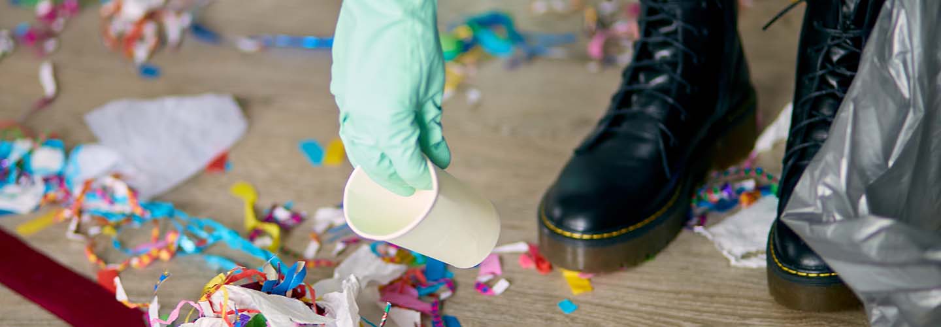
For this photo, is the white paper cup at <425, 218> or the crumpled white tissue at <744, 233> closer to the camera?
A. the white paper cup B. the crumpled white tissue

A.

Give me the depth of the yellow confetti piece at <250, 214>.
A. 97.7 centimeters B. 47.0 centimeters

A.

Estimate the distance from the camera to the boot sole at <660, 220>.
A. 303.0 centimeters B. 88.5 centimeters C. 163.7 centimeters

B.

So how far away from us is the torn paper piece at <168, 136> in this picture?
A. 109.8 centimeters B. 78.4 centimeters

A.

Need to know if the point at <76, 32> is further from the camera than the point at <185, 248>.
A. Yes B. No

A.

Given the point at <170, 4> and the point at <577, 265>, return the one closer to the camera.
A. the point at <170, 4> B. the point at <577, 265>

B.

